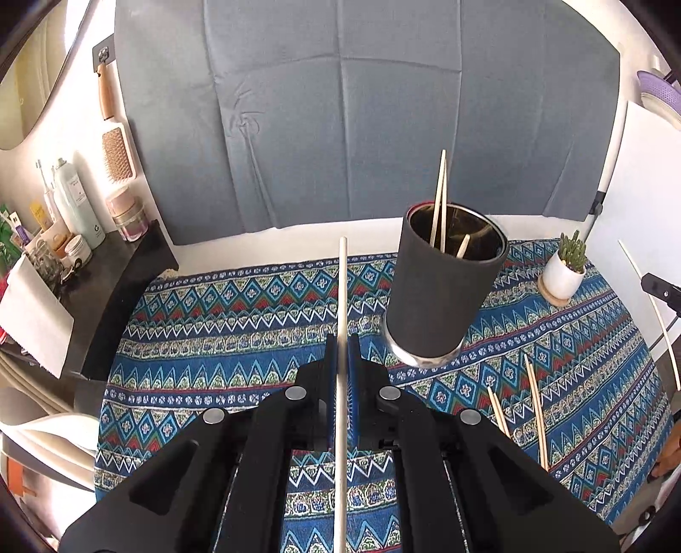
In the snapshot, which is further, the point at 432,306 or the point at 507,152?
the point at 507,152

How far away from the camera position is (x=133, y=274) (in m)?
0.363

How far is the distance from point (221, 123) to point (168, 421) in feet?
1.444

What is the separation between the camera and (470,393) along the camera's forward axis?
0.265 metres

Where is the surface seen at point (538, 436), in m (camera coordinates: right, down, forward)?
(0.244, 0.195, 0.206)

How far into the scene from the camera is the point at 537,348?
0.969 ft

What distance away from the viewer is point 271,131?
367 millimetres

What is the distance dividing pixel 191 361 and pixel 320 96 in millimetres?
429

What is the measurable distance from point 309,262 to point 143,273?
321 millimetres

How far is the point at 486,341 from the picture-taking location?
1.015ft

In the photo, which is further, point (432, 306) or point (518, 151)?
point (518, 151)

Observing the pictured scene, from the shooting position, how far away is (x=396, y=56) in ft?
0.962

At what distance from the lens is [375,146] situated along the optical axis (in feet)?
1.326

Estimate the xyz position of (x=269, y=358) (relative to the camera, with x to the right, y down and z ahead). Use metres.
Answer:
(-0.087, 0.101, 0.309)

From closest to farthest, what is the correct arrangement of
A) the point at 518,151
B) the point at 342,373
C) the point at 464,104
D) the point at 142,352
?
the point at 342,373, the point at 142,352, the point at 464,104, the point at 518,151

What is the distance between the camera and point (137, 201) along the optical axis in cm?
38.6

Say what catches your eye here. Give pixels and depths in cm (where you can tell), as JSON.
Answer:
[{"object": "pale chopstick", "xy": [342, 289]}, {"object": "grey sheet", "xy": [340, 106], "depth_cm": 35.1}, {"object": "black cylindrical holder", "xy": [442, 293], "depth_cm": 21.9}]

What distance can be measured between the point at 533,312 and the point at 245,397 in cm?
43.3
